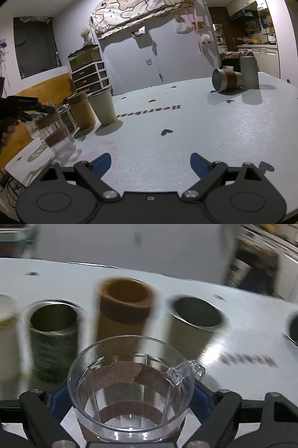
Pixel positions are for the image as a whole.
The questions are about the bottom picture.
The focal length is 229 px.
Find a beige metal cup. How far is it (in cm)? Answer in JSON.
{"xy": [196, 330], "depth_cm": 25.0}
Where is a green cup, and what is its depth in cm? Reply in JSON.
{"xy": [53, 342], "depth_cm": 23.0}
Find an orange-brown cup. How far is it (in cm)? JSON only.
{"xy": [125, 311], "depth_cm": 23.2}
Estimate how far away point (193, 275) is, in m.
1.249
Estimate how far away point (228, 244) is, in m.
1.145
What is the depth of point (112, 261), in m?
1.183
